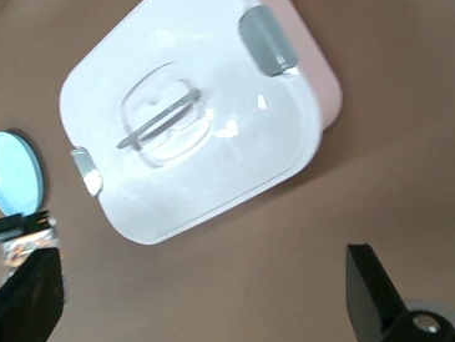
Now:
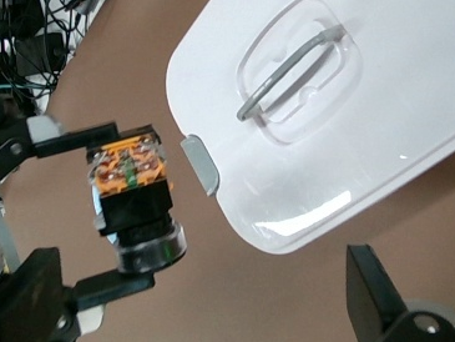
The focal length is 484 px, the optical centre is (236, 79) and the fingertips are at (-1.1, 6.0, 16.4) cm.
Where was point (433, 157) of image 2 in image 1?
[253, 192]
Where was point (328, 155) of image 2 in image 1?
[184, 180]
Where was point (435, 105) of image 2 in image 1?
[256, 159]
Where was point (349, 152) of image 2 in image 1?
[199, 180]
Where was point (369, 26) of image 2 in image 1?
[218, 96]
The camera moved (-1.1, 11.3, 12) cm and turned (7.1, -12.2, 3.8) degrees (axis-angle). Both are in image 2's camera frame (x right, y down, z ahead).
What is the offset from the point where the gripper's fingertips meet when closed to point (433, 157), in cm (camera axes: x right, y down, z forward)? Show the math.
Match in image 1: (253, 192)
Lens distortion: small
Without the rotation = (253, 192) rotated by (-7.1, 12.2, -3.8) degrees = (372, 258)
Parallax in y = 258 - 157 = 101 px
Pixels from centre = 258 - 79 = 179 px
Depth = (focal length · move down - pixels from centre · move ahead) / parallax = (484 · 11.3 - 179 · 12) / 101 = (5469.2 - 2148) / 101 = 3321.2 / 101 = 32.9 cm
Right of the camera = (x - centre x) · depth / focal length = (433 - 236) · 32.9 / 484 = 13.4 cm
Down from the camera = (y - centre y) · depth / focal length = (157 - 79) · 32.9 / 484 = 5.3 cm
From the fingertips = (right, down, depth) - fingertips = (13.4, 5.3, 32.9) - (-1.1, 6.0, 16.4) = (14.5, -0.7, 16.5) cm
Between the fingers? no
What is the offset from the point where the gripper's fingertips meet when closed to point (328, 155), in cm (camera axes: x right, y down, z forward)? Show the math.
Match in image 1: (184, 180)
Lens distortion: small
Without the rotation = (184, 180) rotated by (-7.1, 12.2, -3.8) degrees = (297, 245)
Parallax in y = 245 - 155 = 90 px
Pixels from centre = 245 - 79 = 166 px
Depth = (focal length · move down - pixels from centre · move ahead) / parallax = (484 · 11.3 - 166 · 12) / 90 = (5469.2 - 1992) / 90 = 3477.2 / 90 = 38.6 cm
Right of the camera = (x - centre x) · depth / focal length = (328 - 236) · 38.6 / 484 = 7.3 cm
Down from the camera = (y - centre y) · depth / focal length = (155 - 79) · 38.6 / 484 = 6.1 cm
From the fingertips = (right, down, depth) - fingertips = (7.3, 6.1, 38.6) - (-1.1, 6.0, 16.4) = (8.4, 0.1, 22.2) cm
Between the fingers? no
